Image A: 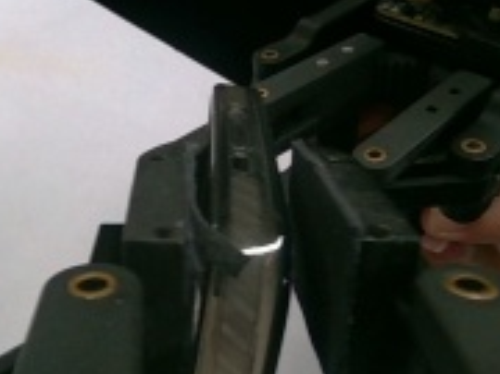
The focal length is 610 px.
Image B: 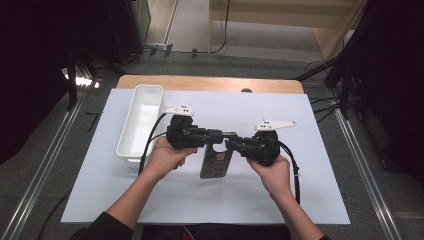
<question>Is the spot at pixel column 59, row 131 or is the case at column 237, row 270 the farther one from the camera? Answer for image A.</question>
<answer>spot at pixel column 59, row 131</answer>
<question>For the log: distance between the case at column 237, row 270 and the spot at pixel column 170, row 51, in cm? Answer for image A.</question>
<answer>43.1</answer>
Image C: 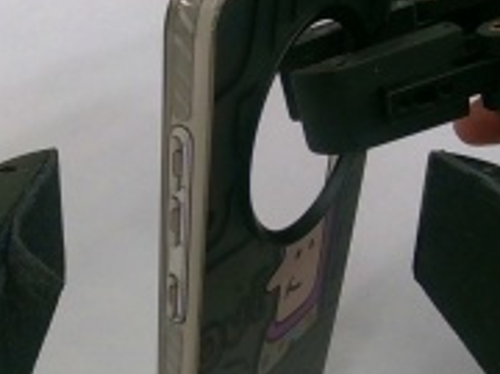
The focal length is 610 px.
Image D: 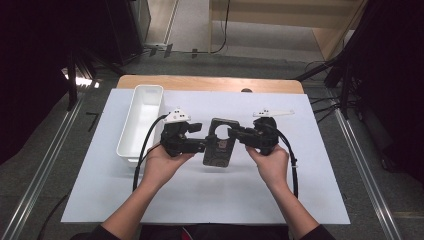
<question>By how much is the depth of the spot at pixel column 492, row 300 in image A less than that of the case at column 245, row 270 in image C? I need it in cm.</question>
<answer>6.5</answer>
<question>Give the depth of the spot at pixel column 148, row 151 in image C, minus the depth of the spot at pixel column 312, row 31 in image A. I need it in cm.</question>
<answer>13.7</answer>
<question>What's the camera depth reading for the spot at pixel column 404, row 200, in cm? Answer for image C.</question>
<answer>37.0</answer>
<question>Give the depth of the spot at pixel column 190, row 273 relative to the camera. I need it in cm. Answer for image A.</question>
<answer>8.0</answer>
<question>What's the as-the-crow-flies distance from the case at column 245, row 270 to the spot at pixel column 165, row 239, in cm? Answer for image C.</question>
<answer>2.3</answer>
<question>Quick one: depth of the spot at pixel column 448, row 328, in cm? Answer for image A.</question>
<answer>6.8</answer>
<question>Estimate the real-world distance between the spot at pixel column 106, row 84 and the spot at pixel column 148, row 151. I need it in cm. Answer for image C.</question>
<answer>5.6</answer>
